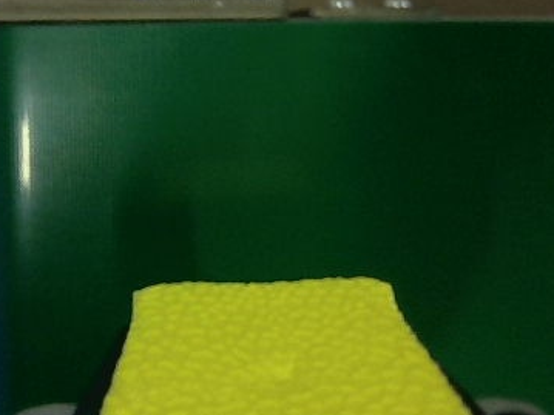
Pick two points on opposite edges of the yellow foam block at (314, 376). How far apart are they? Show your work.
Actual span ≈ 5.7 cm
Opposite edges: (114, 376), (443, 376)
Apparent span = 443 - 114 = 329 px
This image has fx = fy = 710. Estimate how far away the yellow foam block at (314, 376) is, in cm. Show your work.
Distance = focal length * actual span / apparent span = 710 * 5.7 / 329 = 12.3 cm
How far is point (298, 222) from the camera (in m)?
0.184
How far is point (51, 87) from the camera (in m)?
0.179
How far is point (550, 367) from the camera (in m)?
0.189
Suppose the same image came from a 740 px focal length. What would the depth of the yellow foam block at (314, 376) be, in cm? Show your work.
Distance = focal length * actual span / apparent span = 740 * 5.7 / 329 = 12.8 cm
